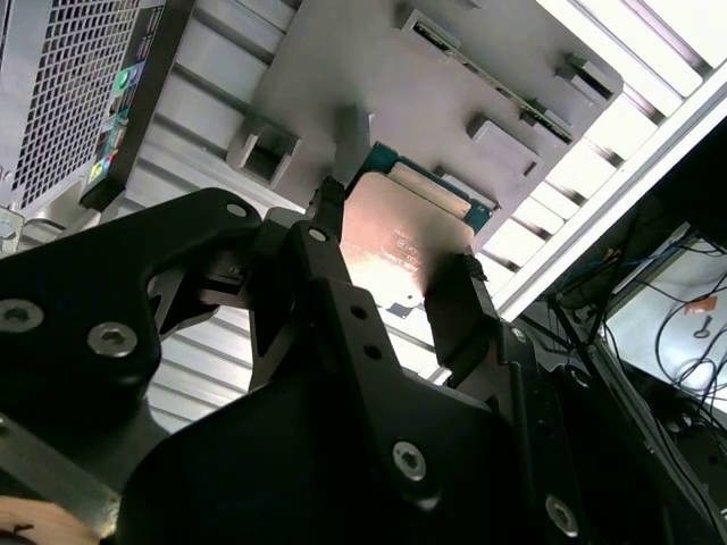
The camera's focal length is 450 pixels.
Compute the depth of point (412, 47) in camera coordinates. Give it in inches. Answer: 11.8 inches
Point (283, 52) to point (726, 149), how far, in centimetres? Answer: 116.4 centimetres
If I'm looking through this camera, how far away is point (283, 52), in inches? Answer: 11.9 inches
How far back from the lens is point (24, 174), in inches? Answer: 8.2 inches
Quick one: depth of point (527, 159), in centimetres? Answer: 33.3 centimetres
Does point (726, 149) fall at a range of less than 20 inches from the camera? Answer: no
